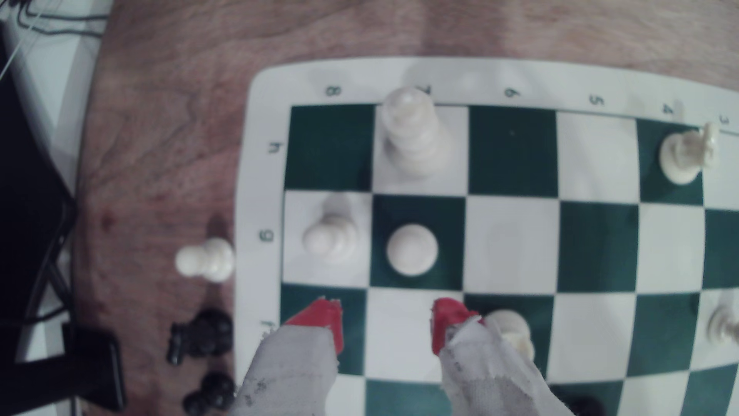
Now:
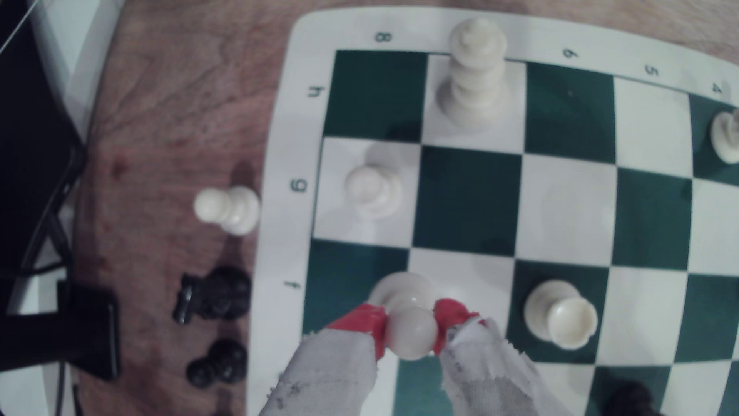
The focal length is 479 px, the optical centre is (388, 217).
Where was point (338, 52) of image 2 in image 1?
[293, 108]
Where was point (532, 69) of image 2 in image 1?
[474, 111]
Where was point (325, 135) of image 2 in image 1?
[286, 189]
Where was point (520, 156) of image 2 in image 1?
[464, 198]
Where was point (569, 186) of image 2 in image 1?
[512, 223]
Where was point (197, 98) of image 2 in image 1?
[171, 155]
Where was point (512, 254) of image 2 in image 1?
[460, 289]
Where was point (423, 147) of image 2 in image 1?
[374, 195]
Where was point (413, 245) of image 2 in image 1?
[371, 285]
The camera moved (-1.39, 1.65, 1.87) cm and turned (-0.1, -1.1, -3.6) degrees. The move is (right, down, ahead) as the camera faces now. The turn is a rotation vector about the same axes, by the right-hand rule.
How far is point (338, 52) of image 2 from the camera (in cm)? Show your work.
In image 1: (293, 108)
Lens distortion: too large to triangulate
Depth ~ 18.1 cm
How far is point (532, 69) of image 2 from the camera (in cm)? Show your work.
In image 1: (474, 111)
Lens distortion: too large to triangulate
Depth ~ 16.8 cm
